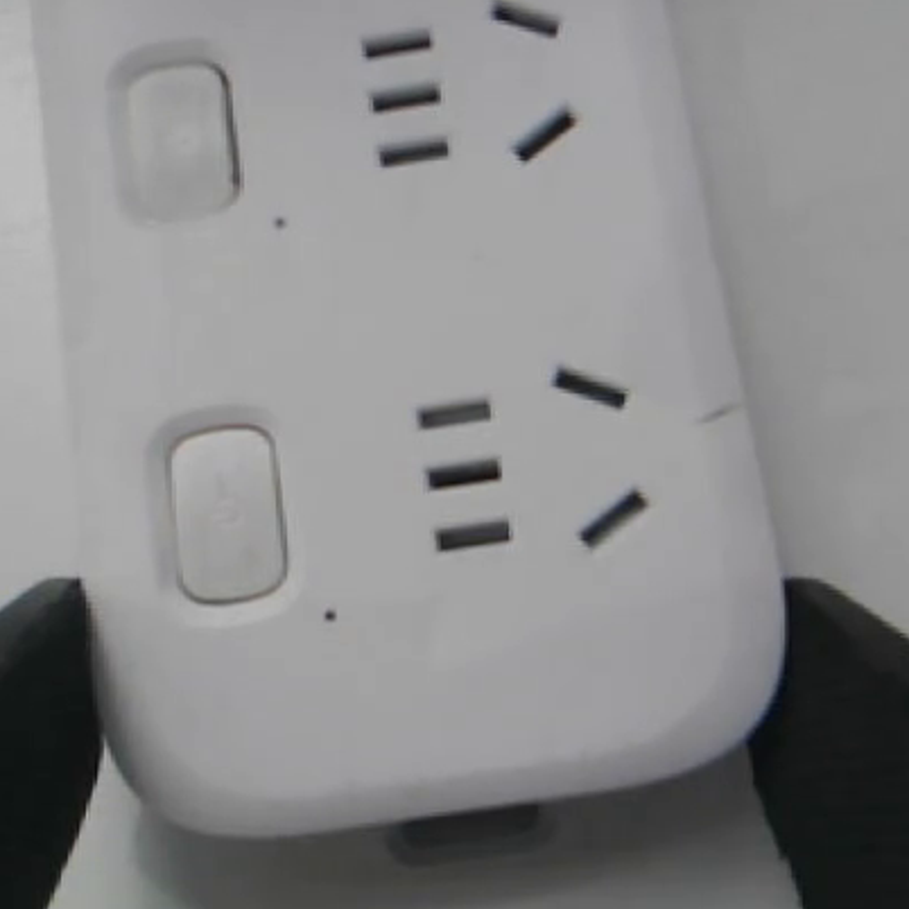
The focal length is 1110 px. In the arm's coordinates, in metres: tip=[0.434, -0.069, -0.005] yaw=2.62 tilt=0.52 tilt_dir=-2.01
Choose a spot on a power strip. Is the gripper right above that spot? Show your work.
Power strip: at (408, 661)
Spot straight below the gripper: (440, 705)
Error right in the image ≈ -0.003 m
Error up in the image ≈ 0.005 m
Image right, in the arm's axes = (cos(yaw), sin(yaw)) = (cos(2.62), sin(2.62)) = (-0.867, 0.498)
Image up, in the arm's axes = (-sin(yaw), cos(yaw)) = (-0.498, -0.867)
Move = error right × image right + error up × image up = -0.003 × (-0.867, 0.498) + 0.005 × (-0.498, -0.867) = (0.000, -0.006) m
Goal = tip + move = (0.434, -0.069) + (0.000, -0.006) = (0.434, -0.075) m
Distance to move = √(0.000² + (-0.006)²) = 0.006 m
Lined up (within 0.02 m)? 0.006 < 0.02, so yes
